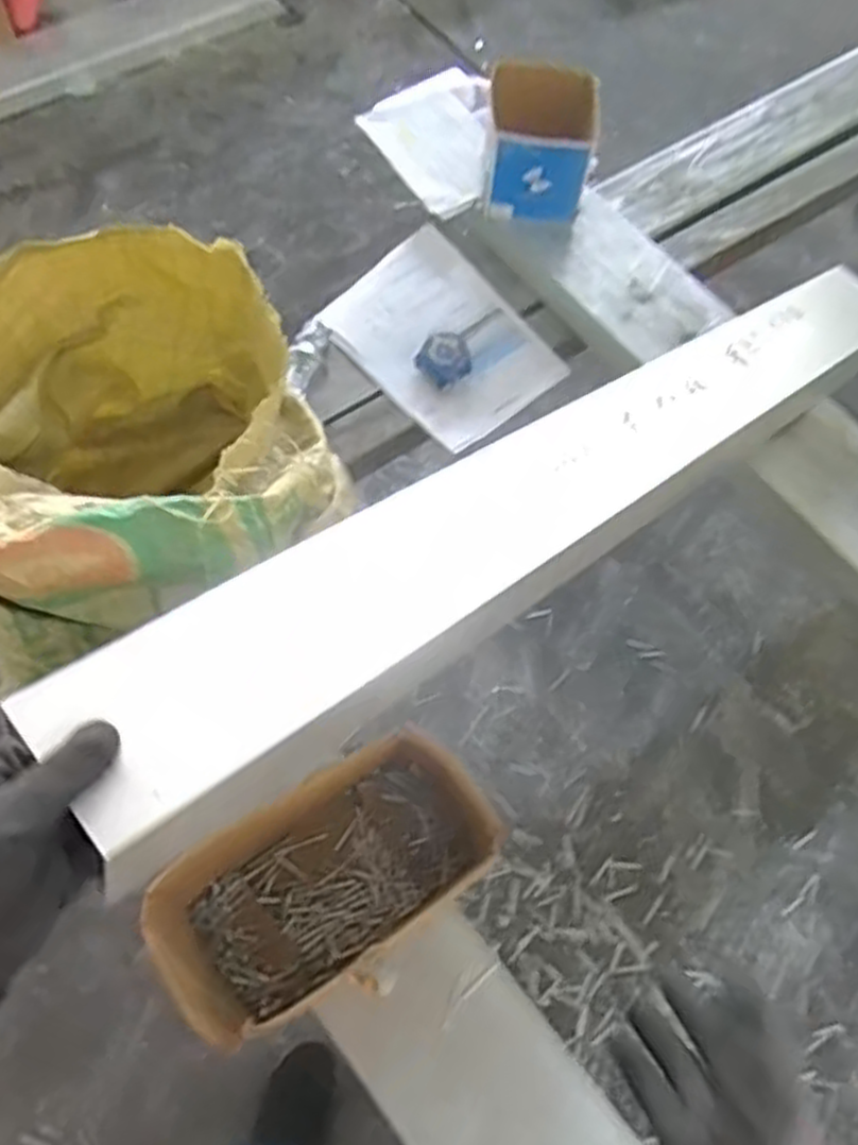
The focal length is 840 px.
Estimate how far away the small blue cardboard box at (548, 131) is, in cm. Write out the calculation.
Opposite edges: (541, 63), (541, 222)
Physical span ~ 20.3 cm
Apparent span = 222 - 63 = 159 px
Distance from the camera = focal length * physical span / apparent span = 840 * 20.3 / 159 = 107.2 cm
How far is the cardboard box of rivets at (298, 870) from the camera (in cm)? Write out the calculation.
Opposite edges: (167, 993), (484, 795)
Physical span ~ 30.6 cm
Apparent span = sqrt((484 - 167)**2 + (993 - 795)**2) = 374 px
Distance from the camera = focal length * physical span / apparent span = 840 * 30.6 / 374 = 68.7 cm
